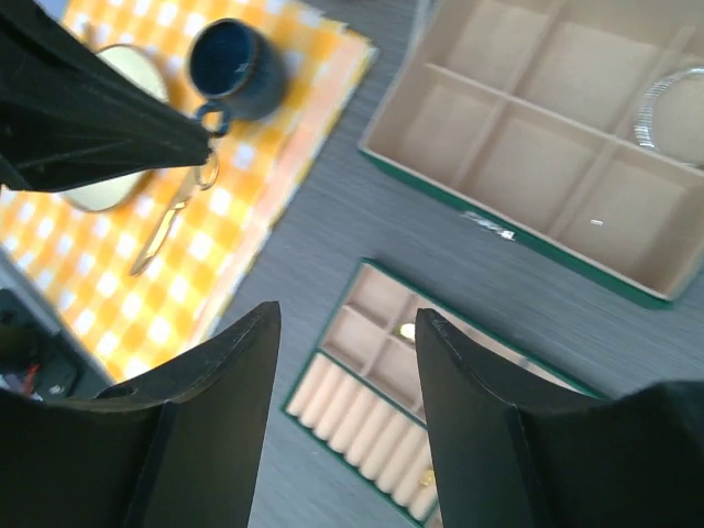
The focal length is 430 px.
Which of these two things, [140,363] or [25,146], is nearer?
[25,146]

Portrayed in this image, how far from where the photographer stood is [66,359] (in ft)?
1.69

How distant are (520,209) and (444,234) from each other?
62mm

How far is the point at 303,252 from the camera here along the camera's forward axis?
1.337 ft

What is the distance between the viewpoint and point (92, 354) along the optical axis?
0.49 meters

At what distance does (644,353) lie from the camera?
29.2 cm

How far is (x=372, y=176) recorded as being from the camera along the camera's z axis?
386 mm

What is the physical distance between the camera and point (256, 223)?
42.5 cm

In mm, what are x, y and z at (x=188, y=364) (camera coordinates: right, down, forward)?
(-35, 21, 91)

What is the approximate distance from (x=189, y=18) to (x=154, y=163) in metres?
0.38

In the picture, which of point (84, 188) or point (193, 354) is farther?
point (84, 188)

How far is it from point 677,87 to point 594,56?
5.9 cm

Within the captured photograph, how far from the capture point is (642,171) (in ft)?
0.97

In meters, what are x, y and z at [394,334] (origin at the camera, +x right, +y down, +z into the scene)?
(0.033, 0.059, 0.356)

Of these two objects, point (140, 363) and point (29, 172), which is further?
point (140, 363)

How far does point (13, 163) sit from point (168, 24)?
41.7cm

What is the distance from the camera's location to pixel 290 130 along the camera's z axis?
0.42 metres

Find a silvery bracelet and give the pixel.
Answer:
(669, 110)
